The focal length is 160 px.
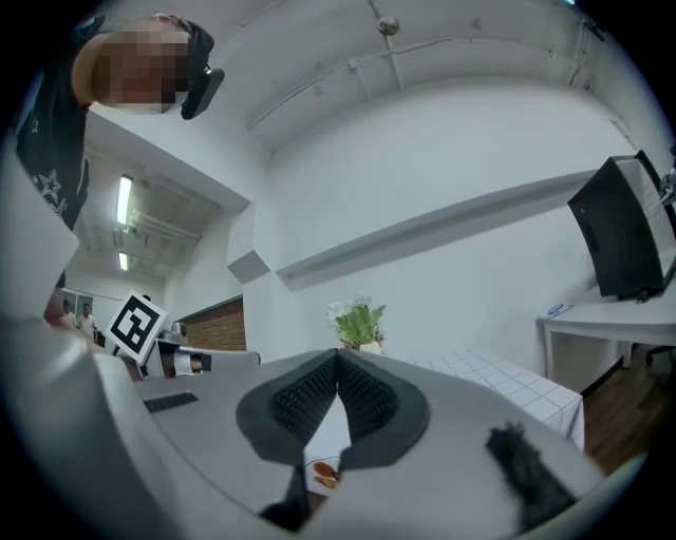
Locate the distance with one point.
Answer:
(359, 317)

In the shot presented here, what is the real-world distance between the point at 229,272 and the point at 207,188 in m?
0.80

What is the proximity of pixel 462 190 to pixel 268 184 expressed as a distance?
5.259 feet

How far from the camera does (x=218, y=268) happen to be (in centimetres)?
151.3

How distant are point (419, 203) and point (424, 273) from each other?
1.223 feet

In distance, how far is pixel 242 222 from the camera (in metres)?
1.12

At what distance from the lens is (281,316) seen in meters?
1.08

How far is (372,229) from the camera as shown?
2.682ft

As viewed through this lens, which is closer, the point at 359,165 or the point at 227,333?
the point at 359,165

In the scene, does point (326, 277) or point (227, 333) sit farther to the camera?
point (227, 333)

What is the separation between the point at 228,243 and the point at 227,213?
3.210ft

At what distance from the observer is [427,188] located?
2.417 feet

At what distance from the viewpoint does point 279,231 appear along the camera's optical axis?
1.13 meters

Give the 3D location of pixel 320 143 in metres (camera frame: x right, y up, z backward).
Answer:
(-0.186, 1.161, -1.222)

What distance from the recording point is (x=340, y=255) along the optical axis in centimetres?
102.3

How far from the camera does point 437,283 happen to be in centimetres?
75.7

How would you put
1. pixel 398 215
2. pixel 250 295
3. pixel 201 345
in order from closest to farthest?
pixel 398 215
pixel 250 295
pixel 201 345

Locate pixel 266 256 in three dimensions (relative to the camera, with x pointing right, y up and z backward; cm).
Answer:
(-54.5, 10.4, -110.5)
